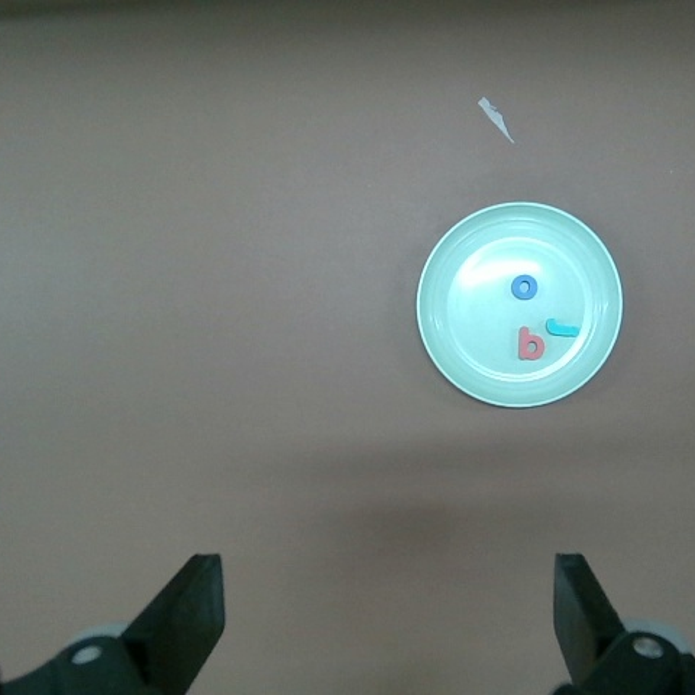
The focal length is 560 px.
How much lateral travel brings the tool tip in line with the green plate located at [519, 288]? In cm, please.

10 to the right

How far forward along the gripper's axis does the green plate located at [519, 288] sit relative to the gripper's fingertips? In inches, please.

16

